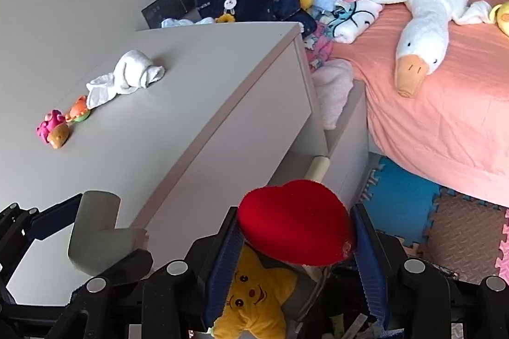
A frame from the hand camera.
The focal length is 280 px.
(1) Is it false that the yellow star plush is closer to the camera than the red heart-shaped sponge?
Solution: yes
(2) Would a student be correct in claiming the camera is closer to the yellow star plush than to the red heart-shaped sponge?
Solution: no
